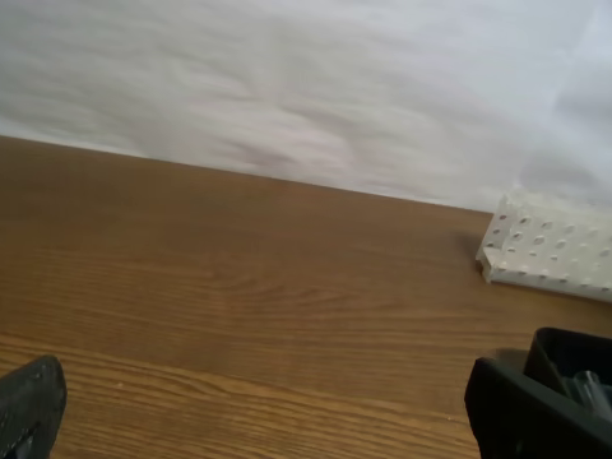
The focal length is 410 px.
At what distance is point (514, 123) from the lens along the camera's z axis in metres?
0.587

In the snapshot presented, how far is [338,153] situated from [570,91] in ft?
0.996

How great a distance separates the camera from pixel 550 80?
0.563 meters

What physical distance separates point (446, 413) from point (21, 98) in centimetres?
69.5

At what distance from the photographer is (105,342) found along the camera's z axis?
30.7 cm

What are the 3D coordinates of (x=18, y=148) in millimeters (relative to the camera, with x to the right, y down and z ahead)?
(-438, -124, 585)

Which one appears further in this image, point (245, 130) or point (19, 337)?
point (245, 130)

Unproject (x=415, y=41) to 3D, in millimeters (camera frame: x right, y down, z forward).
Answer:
(137, -240, 543)

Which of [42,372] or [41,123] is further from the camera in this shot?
[41,123]

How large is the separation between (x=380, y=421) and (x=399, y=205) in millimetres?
373

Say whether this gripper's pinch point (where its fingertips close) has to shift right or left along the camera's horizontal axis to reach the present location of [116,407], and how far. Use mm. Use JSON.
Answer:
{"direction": "left", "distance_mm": 116}

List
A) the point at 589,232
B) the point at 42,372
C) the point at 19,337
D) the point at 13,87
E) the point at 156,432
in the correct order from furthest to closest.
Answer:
1. the point at 13,87
2. the point at 589,232
3. the point at 19,337
4. the point at 156,432
5. the point at 42,372

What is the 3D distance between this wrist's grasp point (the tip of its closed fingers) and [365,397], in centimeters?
23.8

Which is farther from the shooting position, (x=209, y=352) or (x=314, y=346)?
(x=314, y=346)

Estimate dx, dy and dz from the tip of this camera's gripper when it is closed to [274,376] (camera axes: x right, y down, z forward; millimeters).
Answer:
(-14, 75, 215)

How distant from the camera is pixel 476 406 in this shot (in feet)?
0.317

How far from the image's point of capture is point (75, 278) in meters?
0.362

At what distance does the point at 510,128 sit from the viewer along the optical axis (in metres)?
0.591

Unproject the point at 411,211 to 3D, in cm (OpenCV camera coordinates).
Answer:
(14.8, -2.6, 61.1)

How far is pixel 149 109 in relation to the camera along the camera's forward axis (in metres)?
0.591

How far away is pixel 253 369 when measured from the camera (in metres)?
0.313

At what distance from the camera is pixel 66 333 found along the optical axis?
0.307m

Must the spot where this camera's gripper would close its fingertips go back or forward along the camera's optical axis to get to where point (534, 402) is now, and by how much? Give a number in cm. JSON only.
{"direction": "back", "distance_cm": 1.7}

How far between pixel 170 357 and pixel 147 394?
0.036m

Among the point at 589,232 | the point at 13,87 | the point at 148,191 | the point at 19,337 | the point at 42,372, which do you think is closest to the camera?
the point at 42,372

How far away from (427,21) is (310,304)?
388mm

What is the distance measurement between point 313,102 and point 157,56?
22.7 cm
